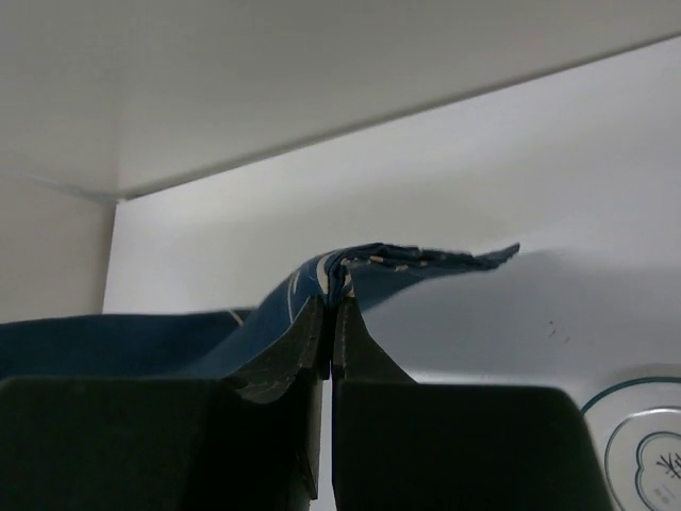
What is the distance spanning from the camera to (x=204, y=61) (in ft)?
1.48

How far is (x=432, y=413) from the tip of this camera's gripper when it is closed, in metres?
0.12

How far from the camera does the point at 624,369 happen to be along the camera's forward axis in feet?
1.27

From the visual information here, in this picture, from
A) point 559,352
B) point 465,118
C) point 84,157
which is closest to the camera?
point 559,352

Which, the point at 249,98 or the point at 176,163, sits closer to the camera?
the point at 249,98

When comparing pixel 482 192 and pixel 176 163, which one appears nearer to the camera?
pixel 482 192

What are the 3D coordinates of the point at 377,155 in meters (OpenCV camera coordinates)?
(0.037, -0.133, 0.576)

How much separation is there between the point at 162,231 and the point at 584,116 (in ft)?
2.30

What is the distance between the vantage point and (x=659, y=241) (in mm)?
397

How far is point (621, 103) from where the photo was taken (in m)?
0.44

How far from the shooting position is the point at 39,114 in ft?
1.80

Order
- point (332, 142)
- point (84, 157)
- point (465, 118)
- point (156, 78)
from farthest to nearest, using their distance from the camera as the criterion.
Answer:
point (84, 157) → point (332, 142) → point (465, 118) → point (156, 78)

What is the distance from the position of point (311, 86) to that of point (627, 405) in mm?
473

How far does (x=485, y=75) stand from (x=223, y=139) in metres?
0.38

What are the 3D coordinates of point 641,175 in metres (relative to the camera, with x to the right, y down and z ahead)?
(0.293, -0.078, 0.416)

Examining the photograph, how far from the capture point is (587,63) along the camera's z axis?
1.540ft

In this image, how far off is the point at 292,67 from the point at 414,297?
11.86 inches

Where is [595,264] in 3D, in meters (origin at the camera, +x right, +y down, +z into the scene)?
(0.248, 0.012, 0.420)

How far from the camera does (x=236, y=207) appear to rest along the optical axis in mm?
691

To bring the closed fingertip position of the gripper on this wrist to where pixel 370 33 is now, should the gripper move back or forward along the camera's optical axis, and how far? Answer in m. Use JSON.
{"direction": "forward", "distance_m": 0.268}

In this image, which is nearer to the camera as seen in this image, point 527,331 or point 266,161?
point 527,331

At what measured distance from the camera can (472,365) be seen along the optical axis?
45.6 cm

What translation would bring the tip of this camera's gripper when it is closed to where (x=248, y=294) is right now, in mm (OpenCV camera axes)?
(-149, 45, 488)

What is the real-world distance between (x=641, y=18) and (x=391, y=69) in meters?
0.25

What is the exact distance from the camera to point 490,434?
1.21 inches

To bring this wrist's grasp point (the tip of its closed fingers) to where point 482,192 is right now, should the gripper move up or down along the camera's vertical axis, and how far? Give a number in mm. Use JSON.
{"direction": "up", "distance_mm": 90}

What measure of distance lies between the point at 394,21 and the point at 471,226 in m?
0.23
